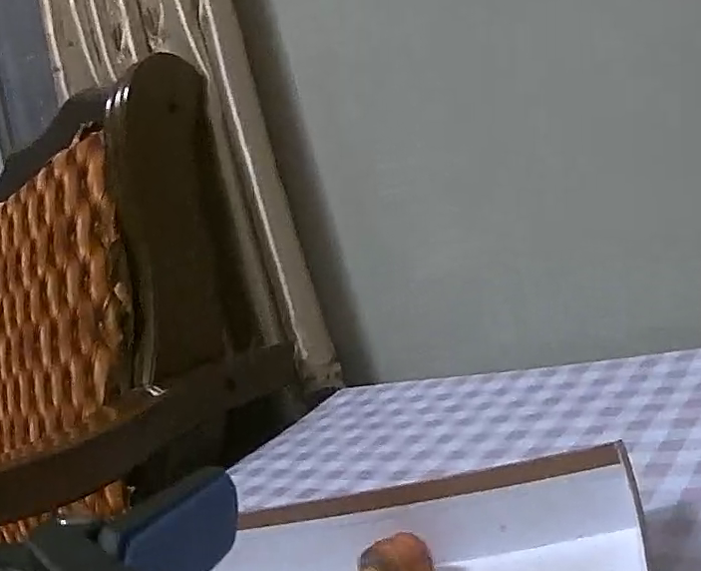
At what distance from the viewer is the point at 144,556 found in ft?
0.323

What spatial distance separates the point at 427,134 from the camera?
27.01 inches

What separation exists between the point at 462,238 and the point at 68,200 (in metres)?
0.440

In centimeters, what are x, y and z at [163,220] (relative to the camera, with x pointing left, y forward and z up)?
(19.3, 74.3, 6.6)

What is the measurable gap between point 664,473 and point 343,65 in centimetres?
52.4

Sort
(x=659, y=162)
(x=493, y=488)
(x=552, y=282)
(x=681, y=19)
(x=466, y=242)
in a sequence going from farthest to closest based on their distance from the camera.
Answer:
(x=466, y=242) → (x=552, y=282) → (x=659, y=162) → (x=681, y=19) → (x=493, y=488)

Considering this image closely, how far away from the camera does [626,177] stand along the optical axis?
1.867 feet

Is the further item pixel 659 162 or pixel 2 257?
pixel 2 257

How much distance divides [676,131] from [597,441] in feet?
0.864

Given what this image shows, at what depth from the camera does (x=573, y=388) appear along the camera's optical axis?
0.534m

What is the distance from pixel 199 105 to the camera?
78.0 cm

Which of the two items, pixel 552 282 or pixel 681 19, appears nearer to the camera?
pixel 681 19

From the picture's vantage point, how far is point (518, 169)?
0.633 meters

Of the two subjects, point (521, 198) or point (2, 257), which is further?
point (2, 257)

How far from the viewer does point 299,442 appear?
2.065 feet

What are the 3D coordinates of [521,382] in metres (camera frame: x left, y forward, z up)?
(-0.138, 0.593, -0.080)

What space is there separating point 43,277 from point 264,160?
30.3 centimetres

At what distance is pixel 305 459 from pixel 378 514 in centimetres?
24.3

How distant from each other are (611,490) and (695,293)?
1.013 feet

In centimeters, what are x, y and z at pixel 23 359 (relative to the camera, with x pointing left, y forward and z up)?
(41.5, 87.0, -8.9)

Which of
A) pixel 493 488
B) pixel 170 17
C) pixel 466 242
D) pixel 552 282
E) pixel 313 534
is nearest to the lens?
pixel 493 488

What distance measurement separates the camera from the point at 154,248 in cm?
72.8

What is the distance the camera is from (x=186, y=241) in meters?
0.758
